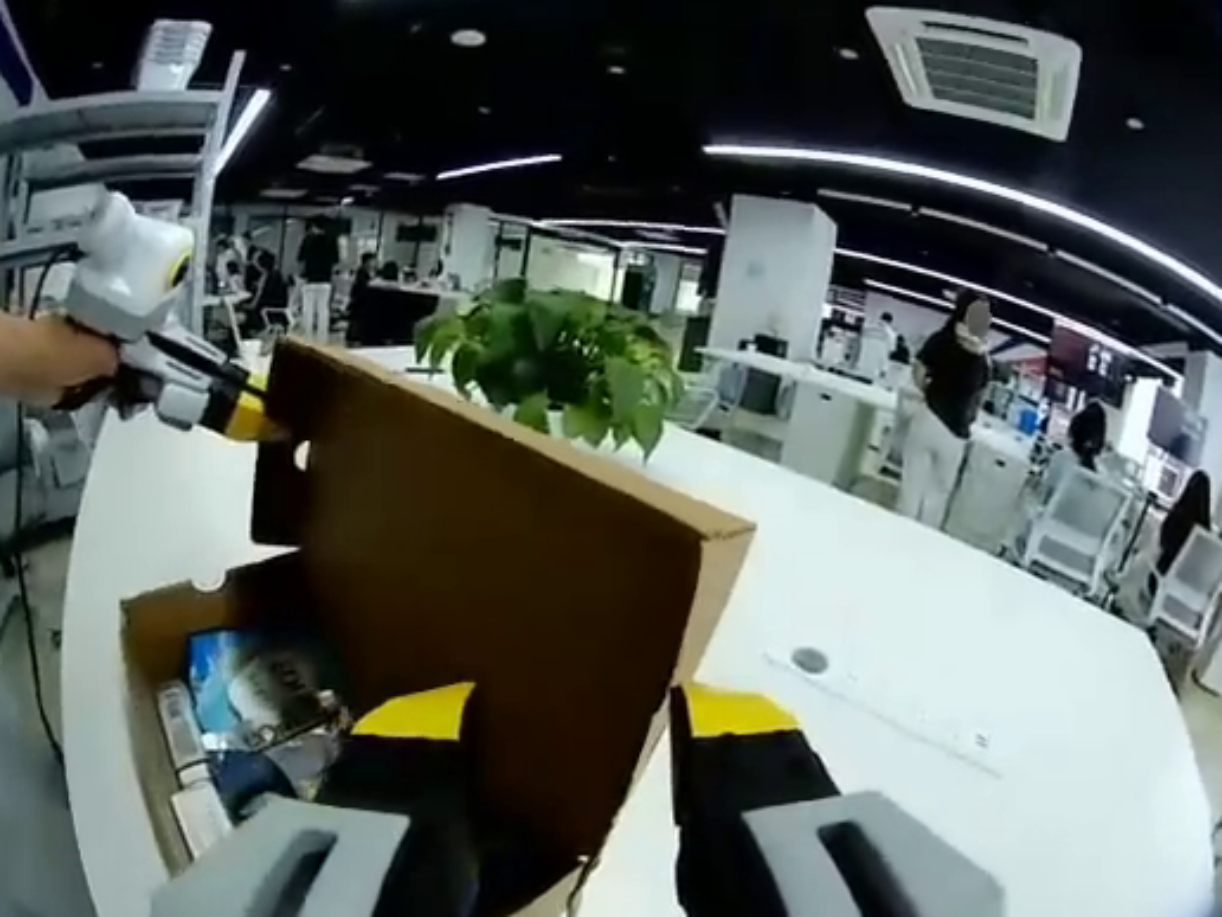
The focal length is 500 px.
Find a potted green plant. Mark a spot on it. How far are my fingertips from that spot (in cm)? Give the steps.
Where the fingertips would meet: pixel (615, 674), depth ≈ 12.8 cm
Potted green plant: pixel (574, 354), depth ≈ 60.3 cm
Forward = object depth - fingertip depth = 60.3 - 12.8 = 47.5 cm
Right of the fingertips ≈ -1.0 cm
Down from the fingertips ≈ -19.8 cm
Distance = √(forward² + right² + down²) = √(47.5² + (-1.0)² + (-19.8)²) = 51.5 cm
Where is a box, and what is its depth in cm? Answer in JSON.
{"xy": [472, 548], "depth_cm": 18.7}
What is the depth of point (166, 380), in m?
0.207
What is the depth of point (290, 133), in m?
3.816
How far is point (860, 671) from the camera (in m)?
0.410
